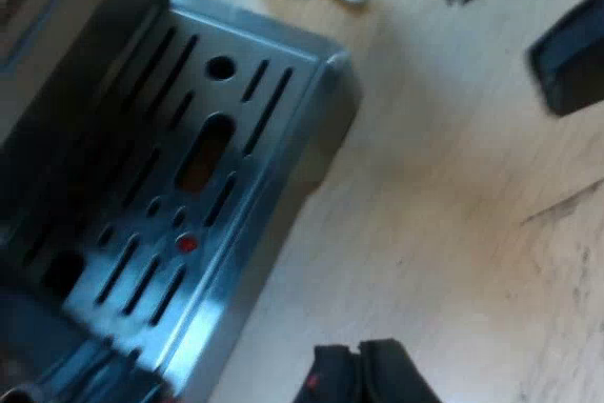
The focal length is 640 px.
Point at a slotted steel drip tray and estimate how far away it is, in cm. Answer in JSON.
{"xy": [155, 184], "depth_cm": 35.8}
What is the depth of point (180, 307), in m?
0.332
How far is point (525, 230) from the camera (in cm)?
40.6
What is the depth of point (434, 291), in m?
0.392
